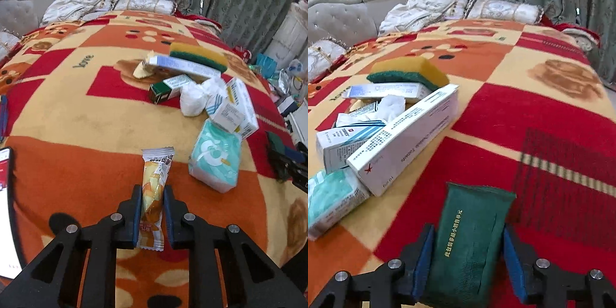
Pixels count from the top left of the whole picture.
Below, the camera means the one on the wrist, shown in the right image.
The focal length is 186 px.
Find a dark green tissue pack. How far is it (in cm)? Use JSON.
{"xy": [468, 244], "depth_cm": 10.2}
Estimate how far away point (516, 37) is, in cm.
43.5
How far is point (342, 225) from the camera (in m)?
0.133
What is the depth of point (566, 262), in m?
0.112
